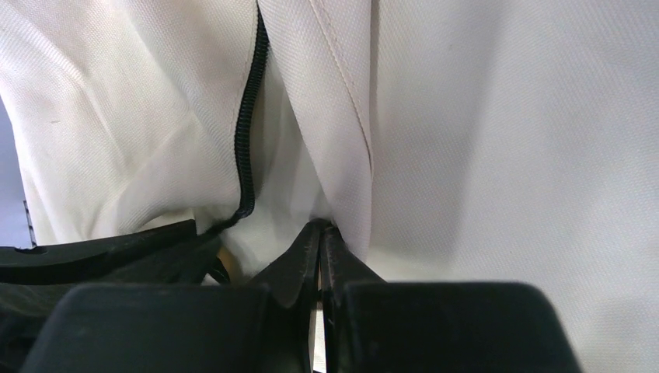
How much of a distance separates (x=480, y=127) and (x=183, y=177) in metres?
0.125

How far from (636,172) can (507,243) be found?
41 millimetres

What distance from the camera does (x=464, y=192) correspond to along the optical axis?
0.118 metres

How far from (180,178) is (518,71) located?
14.0cm

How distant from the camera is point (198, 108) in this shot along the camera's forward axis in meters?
0.135

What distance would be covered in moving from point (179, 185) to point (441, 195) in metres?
0.115

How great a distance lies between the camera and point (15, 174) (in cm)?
49.0

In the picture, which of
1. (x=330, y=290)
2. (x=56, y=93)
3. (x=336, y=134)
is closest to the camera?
(x=330, y=290)

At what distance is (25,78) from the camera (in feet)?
0.520

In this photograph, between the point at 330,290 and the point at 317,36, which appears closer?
the point at 330,290

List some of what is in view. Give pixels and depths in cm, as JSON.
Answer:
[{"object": "zipper", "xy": [247, 148], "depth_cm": 14.2}, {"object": "bag", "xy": [466, 155], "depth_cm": 11.4}]

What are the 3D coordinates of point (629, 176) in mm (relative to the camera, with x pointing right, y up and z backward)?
(88, 4, -96)

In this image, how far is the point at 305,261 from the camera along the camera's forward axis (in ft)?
0.322

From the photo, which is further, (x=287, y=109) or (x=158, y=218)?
(x=158, y=218)

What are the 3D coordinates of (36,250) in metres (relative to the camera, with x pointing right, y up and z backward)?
(-0.103, -0.021, -0.118)

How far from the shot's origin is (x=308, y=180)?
0.141 metres

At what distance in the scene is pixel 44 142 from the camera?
16.8 cm

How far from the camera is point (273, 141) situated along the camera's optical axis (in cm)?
14.2
